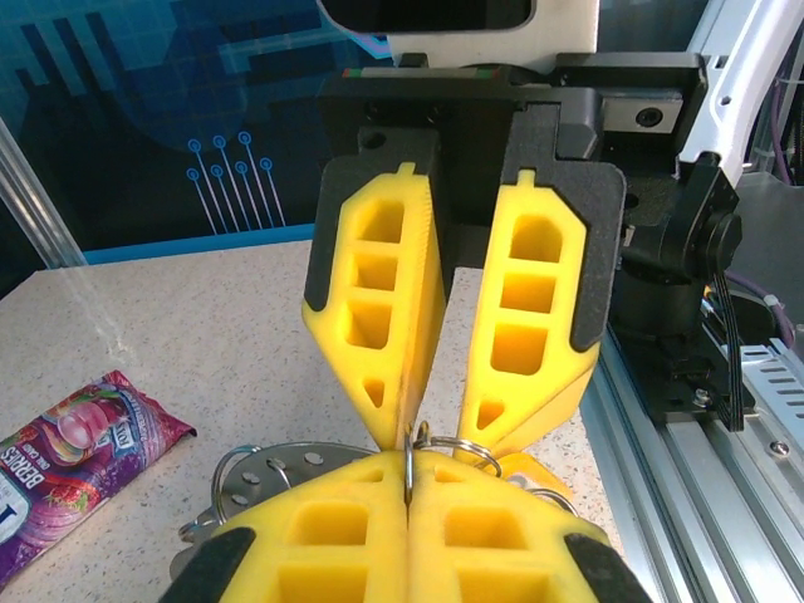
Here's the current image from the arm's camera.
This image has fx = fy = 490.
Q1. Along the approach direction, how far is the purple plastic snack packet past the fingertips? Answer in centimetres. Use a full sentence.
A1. The approach depth from the fingertips to the purple plastic snack packet is about 19.7 cm.

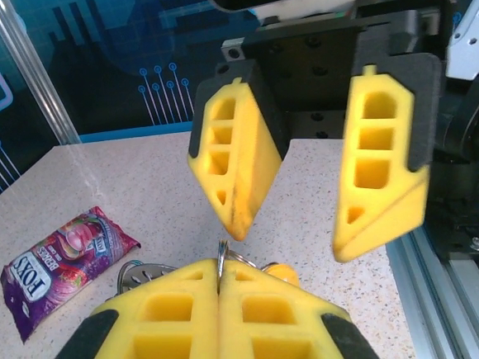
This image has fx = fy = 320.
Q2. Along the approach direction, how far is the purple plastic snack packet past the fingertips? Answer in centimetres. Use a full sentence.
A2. The approach depth from the fingertips to the purple plastic snack packet is about 21.6 cm.

